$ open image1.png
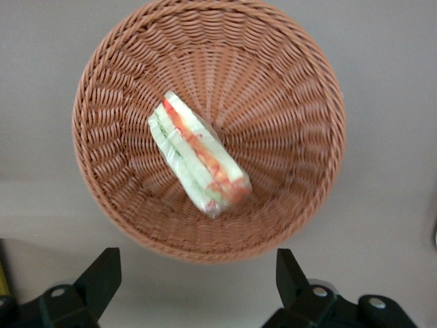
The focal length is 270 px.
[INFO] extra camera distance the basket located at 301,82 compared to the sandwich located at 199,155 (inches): 2.0
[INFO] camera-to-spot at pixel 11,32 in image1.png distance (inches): 12.3
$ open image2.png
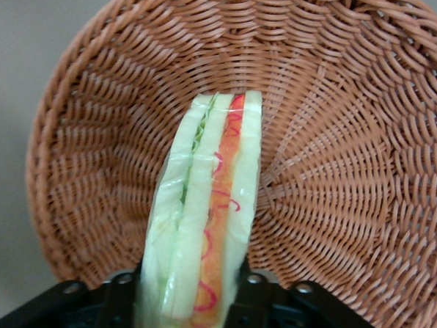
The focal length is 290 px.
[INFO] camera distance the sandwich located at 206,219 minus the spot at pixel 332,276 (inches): -3.9
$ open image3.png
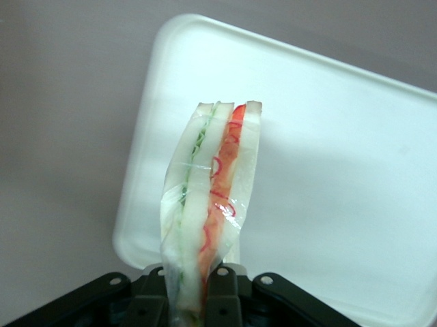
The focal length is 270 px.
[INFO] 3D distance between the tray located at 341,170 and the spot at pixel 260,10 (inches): 6.9
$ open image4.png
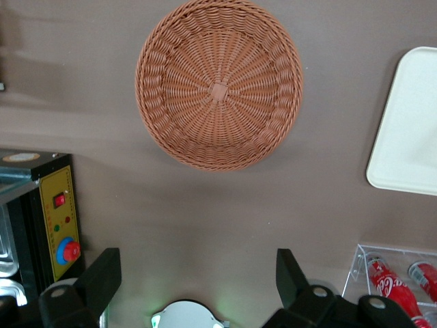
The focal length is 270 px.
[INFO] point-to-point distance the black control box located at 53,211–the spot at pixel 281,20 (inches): 22.4
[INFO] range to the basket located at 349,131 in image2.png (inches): 8.1
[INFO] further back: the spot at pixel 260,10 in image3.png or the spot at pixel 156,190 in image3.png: spot at pixel 156,190 in image3.png
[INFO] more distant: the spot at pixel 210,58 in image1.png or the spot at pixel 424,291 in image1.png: spot at pixel 424,291 in image1.png
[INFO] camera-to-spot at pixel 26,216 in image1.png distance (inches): 15.1
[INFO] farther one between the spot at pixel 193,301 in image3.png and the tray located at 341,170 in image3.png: tray located at 341,170 in image3.png
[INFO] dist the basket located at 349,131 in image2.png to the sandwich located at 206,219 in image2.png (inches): 5.3
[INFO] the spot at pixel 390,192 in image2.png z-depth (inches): 8.3
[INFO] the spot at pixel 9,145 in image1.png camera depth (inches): 13.9
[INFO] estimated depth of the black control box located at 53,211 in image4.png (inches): 20.8
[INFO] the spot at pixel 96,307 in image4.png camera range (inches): 4.7
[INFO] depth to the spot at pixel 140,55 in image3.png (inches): 9.8
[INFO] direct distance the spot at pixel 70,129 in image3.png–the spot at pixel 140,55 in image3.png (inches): 4.1
